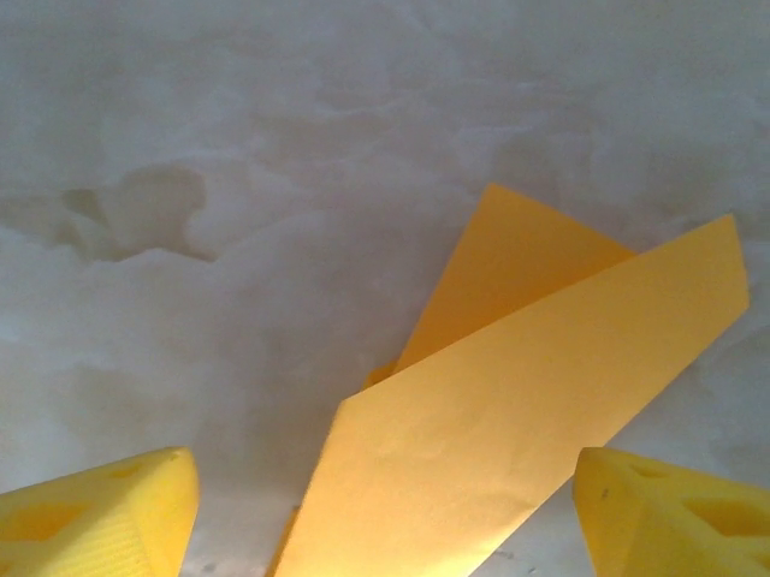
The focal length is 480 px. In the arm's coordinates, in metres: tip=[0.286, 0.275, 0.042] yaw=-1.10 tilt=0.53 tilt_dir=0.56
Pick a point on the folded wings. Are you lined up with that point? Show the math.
Folded wings: at (517, 385)
Where the gripper would land: (390, 457)
Error right in the picture ≈ 0.029 m
Error up in the picture ≈ 0.015 m
Picture right, in the arm's axes = (cos(yaw), sin(yaw)) = (cos(-1.10), sin(-1.10)) = (0.454, -0.891)
Picture up, in the arm's axes = (-sin(yaw), cos(yaw)) = (0.891, 0.454)
Move = error right × picture right + error up × picture up = 0.029 × (0.454, -0.891) + 0.015 × (0.891, 0.454) = (0.027, -0.019) m
New position = tip + move = (0.286, 0.275) + (0.027, -0.019) = (0.313, 0.256) m
Length of the move = √(0.027² + (-0.019)²) = 0.033 m
Lined up (within 0.02 m)? 0.033 ≥ 0.02, so no
